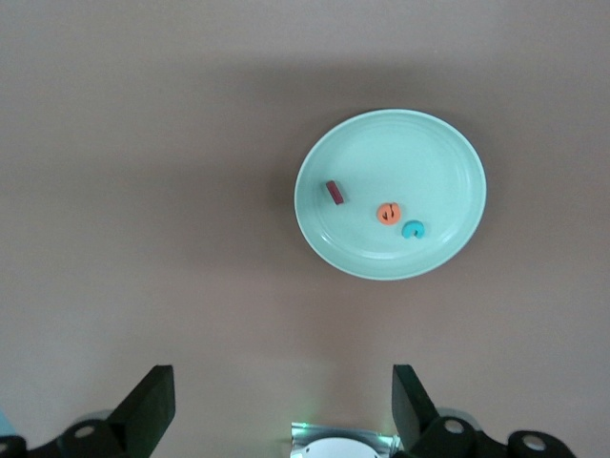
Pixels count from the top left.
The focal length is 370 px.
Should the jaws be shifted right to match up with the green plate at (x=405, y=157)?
yes
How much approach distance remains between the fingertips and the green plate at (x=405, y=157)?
8.9 in
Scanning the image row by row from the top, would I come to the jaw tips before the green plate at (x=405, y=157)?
no
